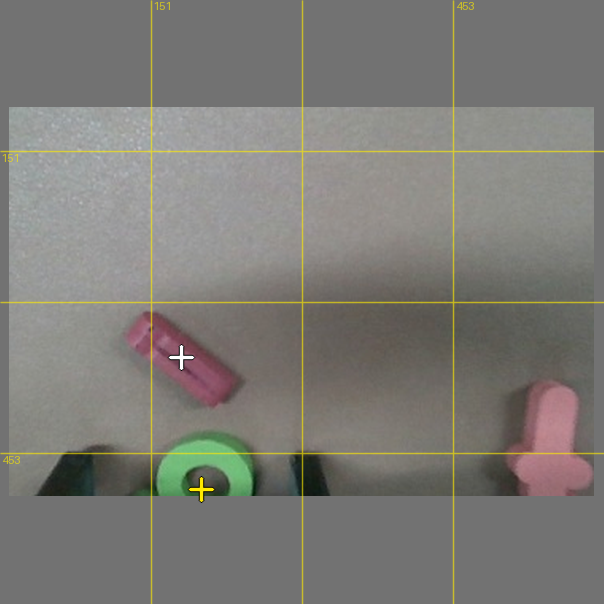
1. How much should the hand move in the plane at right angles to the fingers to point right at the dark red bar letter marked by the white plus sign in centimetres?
Left 0.2 cm; up 3.8 cm.
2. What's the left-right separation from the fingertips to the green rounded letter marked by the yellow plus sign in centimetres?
Right 0.2 cm.
